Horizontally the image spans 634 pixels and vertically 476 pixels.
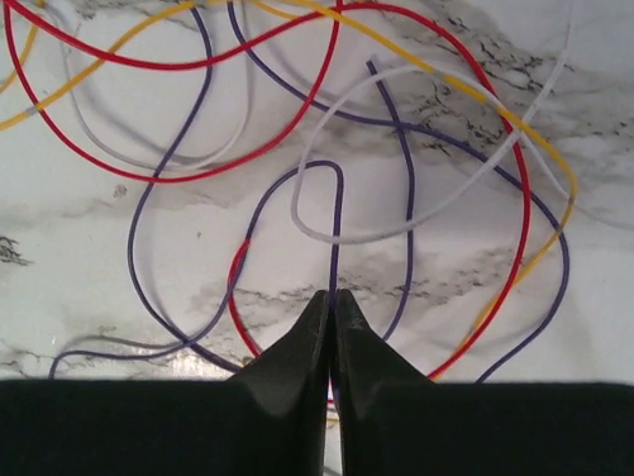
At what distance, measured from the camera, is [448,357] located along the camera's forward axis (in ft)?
0.58

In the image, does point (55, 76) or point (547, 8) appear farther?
point (55, 76)

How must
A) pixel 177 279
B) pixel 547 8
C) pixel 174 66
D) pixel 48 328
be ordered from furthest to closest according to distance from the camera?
pixel 48 328 > pixel 177 279 > pixel 174 66 > pixel 547 8

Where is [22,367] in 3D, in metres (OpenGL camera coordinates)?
(-0.130, -0.057, -0.224)

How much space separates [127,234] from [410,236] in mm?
106

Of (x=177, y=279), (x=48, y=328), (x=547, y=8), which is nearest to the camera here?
(x=547, y=8)

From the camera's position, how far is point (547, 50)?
0.14 meters

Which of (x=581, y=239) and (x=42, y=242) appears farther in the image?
(x=42, y=242)

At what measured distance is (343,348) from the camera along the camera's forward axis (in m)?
0.10

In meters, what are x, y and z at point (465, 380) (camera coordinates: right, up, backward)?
(0.054, -0.052, -0.179)

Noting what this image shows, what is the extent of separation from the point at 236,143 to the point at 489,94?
84 mm

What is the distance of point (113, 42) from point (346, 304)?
121mm

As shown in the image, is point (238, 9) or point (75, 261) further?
point (75, 261)

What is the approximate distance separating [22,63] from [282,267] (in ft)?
0.39

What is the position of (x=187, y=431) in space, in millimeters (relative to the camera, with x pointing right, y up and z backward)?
(-8, -12, -31)

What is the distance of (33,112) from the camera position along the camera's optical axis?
0.18 m

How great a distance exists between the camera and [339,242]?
0.17 metres

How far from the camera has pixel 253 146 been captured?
0.17 m

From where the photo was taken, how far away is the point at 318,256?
177mm

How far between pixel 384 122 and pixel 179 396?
0.14 meters

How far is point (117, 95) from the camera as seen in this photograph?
176 mm

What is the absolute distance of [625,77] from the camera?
0.455 ft

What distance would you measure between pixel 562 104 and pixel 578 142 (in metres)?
0.01
